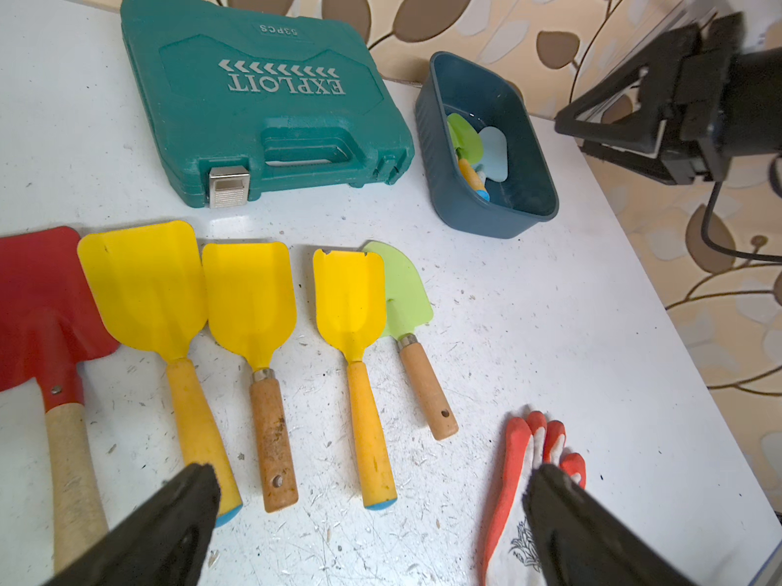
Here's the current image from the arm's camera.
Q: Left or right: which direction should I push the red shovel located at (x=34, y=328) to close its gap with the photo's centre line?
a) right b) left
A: a
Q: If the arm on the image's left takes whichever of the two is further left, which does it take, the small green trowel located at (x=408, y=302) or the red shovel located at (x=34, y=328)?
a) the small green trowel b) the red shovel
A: b
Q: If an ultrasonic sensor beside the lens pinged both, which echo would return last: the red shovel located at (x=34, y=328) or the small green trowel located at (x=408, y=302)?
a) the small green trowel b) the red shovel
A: a
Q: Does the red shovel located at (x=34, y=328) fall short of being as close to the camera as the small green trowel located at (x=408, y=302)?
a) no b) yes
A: a
